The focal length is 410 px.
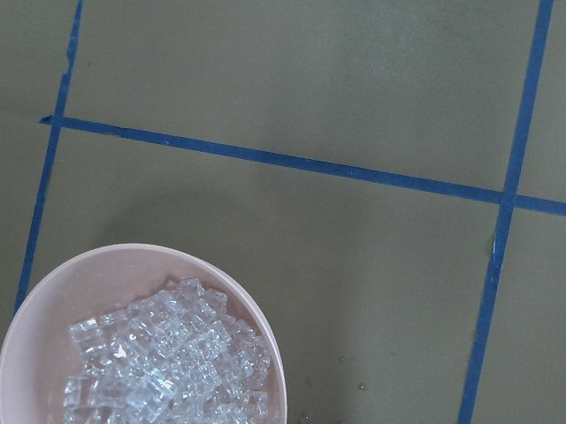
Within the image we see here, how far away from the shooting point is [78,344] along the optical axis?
32.8 cm

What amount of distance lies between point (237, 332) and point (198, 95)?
0.207 metres

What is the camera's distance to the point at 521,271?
1.048 ft

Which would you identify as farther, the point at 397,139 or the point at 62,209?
the point at 62,209

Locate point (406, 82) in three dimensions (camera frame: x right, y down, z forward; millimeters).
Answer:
(101, -106, 338)

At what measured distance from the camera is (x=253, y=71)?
14.12 inches

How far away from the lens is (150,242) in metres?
0.368

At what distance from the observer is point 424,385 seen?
327 millimetres

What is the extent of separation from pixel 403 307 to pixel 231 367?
144 millimetres

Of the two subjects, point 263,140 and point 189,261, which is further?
point 263,140

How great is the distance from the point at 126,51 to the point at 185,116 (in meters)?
0.086

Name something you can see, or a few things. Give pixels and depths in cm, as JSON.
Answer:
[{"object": "ice", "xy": [168, 362], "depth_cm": 30.2}]

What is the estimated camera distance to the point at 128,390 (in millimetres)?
301

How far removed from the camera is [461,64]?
332mm

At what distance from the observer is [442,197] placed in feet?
1.084

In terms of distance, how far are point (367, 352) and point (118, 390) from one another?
197mm

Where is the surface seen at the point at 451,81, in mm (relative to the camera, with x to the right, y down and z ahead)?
(136, -105, 333)

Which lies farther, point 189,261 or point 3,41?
point 3,41
